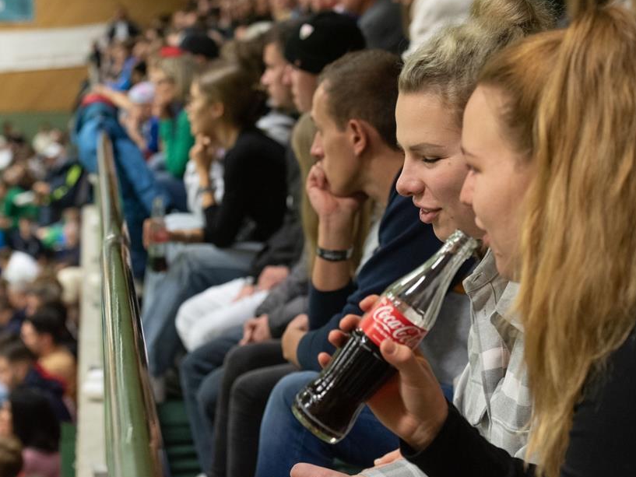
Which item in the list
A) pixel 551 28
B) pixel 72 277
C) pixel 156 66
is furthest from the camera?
pixel 72 277

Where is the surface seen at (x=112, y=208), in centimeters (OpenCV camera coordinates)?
(-47, -7, 258)

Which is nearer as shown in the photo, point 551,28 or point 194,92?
point 551,28

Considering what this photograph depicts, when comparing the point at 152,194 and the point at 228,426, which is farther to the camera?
the point at 152,194

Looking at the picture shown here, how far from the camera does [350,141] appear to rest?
7.05 ft

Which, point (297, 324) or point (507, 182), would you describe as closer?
point (507, 182)

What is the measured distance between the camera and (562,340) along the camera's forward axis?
1.04 metres

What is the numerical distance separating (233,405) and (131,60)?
8.11 meters

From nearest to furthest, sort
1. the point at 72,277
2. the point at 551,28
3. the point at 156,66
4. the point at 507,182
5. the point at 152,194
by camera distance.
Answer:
the point at 507,182 → the point at 551,28 → the point at 152,194 → the point at 156,66 → the point at 72,277

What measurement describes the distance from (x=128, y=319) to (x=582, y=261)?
720 mm

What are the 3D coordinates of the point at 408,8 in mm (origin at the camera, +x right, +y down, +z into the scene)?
(348, -889, 4418)

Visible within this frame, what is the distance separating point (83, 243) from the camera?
22.2ft

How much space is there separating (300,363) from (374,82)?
0.55 metres

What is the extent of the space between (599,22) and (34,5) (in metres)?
17.0

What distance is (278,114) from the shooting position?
13.3 ft

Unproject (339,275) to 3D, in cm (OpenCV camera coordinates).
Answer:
(4, 7, 226)

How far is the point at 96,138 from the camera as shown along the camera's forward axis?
16.3ft

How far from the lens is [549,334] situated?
3.43 feet

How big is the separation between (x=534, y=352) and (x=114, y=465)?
43 centimetres

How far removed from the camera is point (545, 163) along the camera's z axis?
1.06 m

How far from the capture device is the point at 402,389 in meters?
1.16

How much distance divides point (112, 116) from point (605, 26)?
4268mm

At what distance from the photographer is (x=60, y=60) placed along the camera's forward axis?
17359 mm
